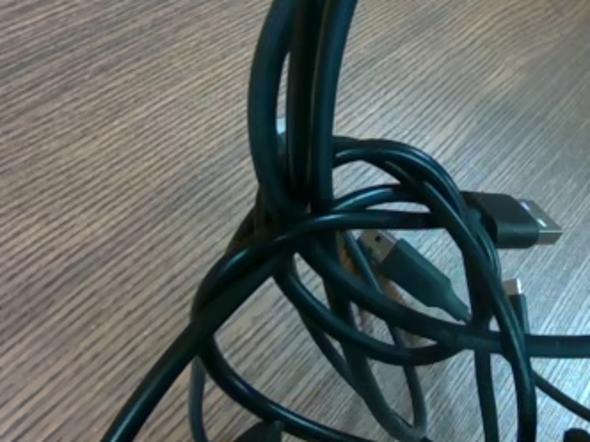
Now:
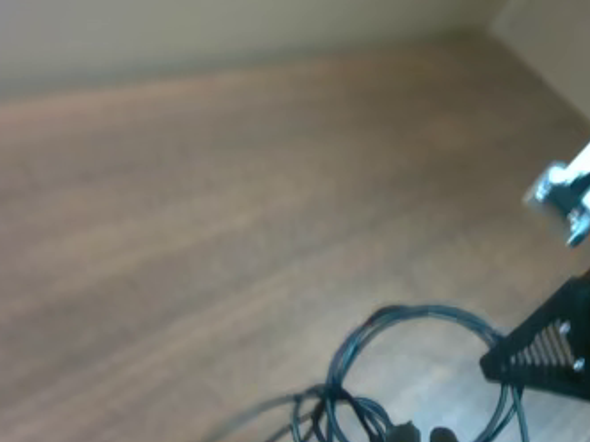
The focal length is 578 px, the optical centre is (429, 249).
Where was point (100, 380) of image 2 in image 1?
out of view
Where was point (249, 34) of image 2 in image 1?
out of view
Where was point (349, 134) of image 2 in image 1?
out of view
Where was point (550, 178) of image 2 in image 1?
out of view
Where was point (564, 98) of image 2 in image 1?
out of view
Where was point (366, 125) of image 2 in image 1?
out of view
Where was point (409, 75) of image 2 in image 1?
out of view
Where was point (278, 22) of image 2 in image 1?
out of view
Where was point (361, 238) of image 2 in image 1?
out of view
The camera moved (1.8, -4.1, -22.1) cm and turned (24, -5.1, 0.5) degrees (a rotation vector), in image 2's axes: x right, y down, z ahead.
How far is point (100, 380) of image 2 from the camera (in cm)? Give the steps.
Same point in image 1: out of view, so can't triangulate
Estimated depth ≈ 34.7 cm
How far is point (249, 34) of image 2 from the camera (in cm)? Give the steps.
Same point in image 1: out of view, so can't triangulate
Estimated depth ≈ 60.1 cm
